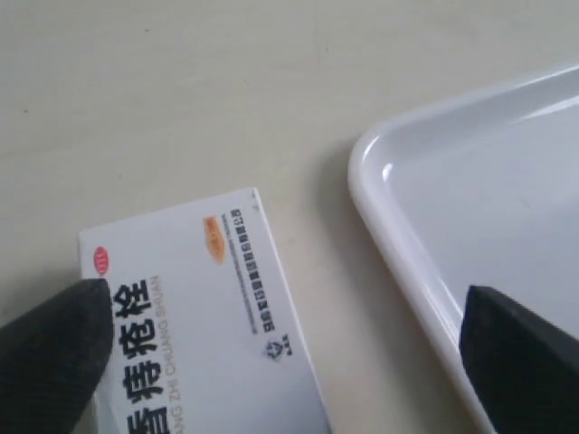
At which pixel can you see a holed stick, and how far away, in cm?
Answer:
not in frame
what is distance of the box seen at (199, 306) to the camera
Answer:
12.0 cm
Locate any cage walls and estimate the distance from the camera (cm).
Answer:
not in this picture
